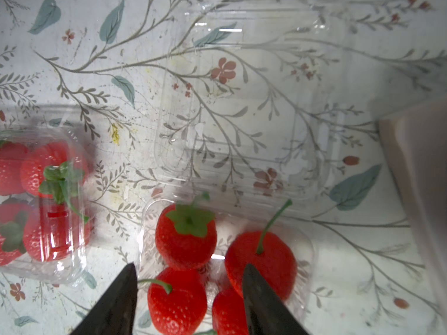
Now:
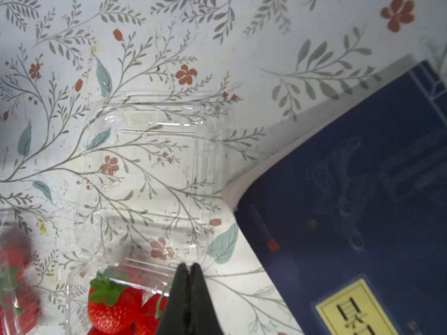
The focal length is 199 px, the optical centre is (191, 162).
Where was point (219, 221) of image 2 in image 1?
[355, 160]
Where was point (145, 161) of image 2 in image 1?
[274, 72]
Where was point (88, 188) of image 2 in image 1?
[187, 95]
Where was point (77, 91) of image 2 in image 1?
out of view
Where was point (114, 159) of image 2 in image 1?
[232, 64]
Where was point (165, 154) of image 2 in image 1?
[304, 67]
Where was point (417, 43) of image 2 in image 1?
out of view
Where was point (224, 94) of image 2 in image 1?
out of view
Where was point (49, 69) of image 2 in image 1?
out of view
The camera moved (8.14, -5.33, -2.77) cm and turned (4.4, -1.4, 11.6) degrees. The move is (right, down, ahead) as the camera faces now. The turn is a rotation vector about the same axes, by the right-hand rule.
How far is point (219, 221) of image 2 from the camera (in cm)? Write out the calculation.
Same point in image 1: (355, 160)
Lens distortion: small
Without the rotation = (355, 160) rotated by (-4.4, 1.4, -11.6) degrees = (360, 141)
Shift in x = 360 − 219 = 141 px
Pixels from centre = 360 − 191 = 169 px
Depth = (focal length × move right − pixels from centre × move ahead) ÷ shift = (199 × 8.14 − 169 × (-2.77)) ÷ 141 = (1619.86 − (-468.13)) ÷ 141 = 2087.99 ÷ 141 = 14.8 cm
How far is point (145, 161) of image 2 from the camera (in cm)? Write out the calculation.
Same point in image 1: (274, 72)
Lens distortion: small, but non-square pixels can throw off triangulation
Estimated depth ≈ 15.7 cm
